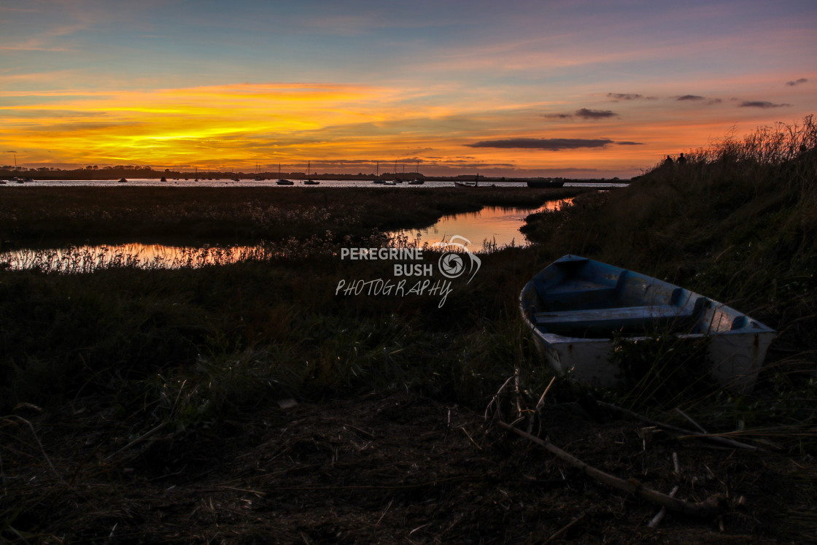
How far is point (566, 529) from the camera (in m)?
2.488
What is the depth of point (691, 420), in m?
3.420
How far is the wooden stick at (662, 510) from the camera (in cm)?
250.2
